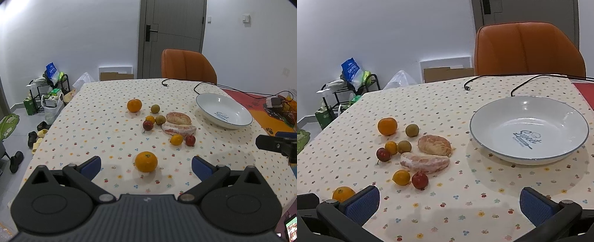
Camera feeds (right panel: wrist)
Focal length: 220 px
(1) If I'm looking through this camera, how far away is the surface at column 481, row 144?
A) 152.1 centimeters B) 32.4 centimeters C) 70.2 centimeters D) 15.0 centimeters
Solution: B)
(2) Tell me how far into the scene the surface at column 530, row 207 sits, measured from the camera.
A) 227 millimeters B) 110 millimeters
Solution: B)
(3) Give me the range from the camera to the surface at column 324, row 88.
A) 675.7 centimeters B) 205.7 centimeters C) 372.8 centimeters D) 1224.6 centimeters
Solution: B)
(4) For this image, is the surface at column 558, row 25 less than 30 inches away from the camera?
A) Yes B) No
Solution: B)
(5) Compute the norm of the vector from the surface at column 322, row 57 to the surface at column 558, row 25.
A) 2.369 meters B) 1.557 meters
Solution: A)
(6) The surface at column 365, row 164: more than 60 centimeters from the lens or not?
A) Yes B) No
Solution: B)
